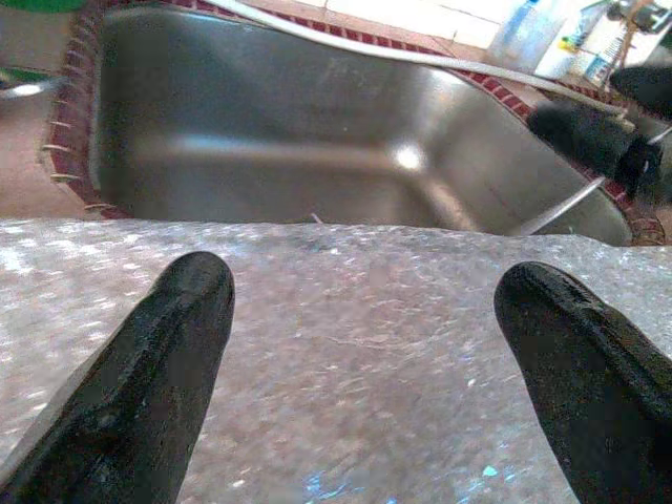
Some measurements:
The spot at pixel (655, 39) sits 61cm from the camera.
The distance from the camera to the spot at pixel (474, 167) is 50cm.
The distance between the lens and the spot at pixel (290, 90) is 45cm.
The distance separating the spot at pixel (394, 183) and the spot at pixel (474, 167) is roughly 10cm.
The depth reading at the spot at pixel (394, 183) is 55cm.
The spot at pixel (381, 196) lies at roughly 53cm from the camera.
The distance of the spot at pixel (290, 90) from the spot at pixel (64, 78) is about 26cm.
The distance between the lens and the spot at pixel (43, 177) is 16cm.
